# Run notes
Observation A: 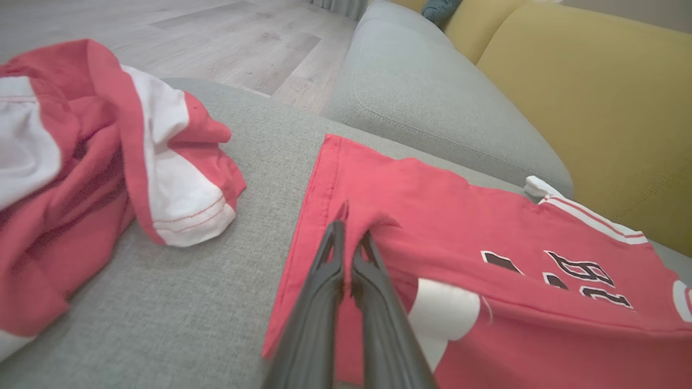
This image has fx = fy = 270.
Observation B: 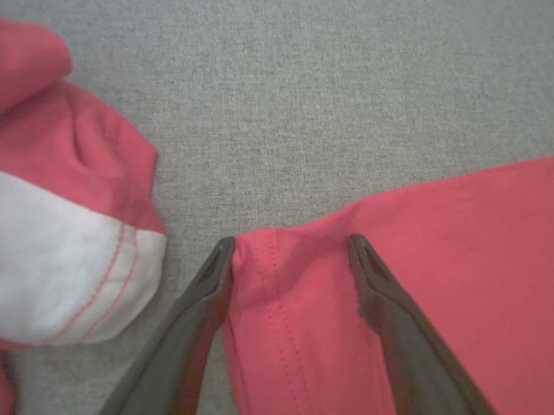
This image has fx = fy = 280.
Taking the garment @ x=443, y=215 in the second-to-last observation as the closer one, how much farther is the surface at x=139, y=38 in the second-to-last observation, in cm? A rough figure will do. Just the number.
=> 89
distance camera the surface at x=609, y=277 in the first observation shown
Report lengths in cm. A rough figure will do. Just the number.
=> 24
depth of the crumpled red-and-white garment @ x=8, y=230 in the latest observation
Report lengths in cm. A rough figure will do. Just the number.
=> 7
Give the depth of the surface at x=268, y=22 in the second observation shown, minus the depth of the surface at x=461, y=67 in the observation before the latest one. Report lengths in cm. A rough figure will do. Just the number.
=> -76
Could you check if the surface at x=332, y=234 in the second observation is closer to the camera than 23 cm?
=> yep
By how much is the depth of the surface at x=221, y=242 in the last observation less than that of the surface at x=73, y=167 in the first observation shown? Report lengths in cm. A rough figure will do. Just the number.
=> 3
